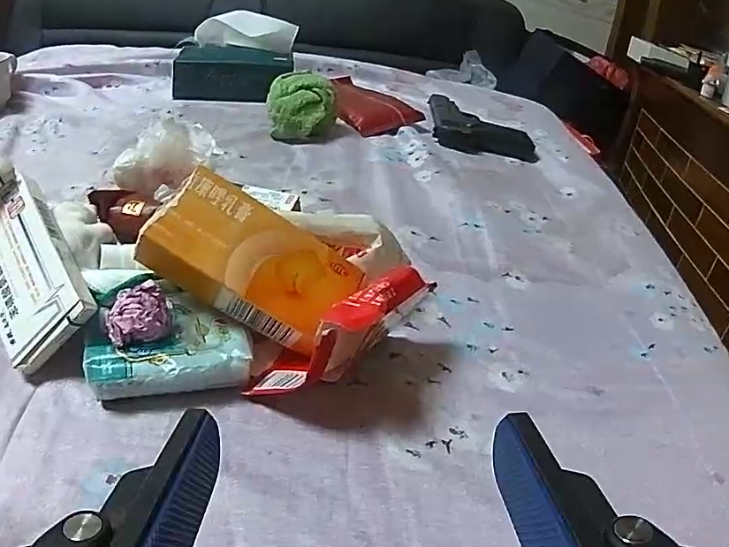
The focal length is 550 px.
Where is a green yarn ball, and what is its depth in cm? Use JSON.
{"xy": [299, 97], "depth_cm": 50.4}
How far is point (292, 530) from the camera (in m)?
0.19
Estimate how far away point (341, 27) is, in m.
1.51
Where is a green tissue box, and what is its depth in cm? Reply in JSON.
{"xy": [205, 73], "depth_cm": 58.5}
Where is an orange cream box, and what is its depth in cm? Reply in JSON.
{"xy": [210, 240], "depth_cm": 24.5}
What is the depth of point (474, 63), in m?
1.45
